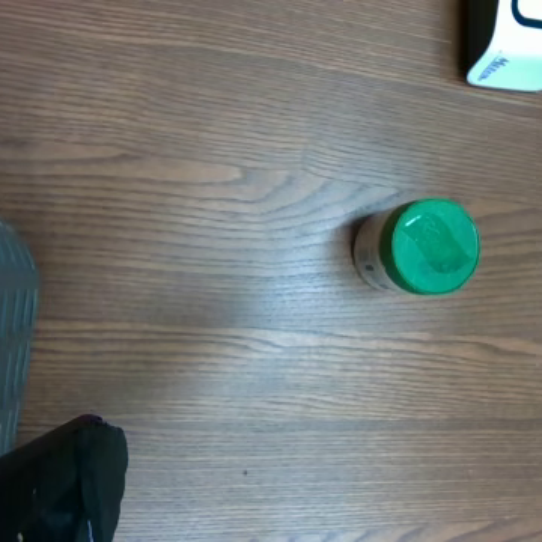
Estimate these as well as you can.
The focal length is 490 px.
To put the green-lidded jar at the image centre by sliding the object itself, should it move right or left?
[a] left [b] right
a

Suppose the photo fades out column by column, beginning on the left. Is the green-lidded jar gone before the middle of the picture?
[a] no [b] yes
a

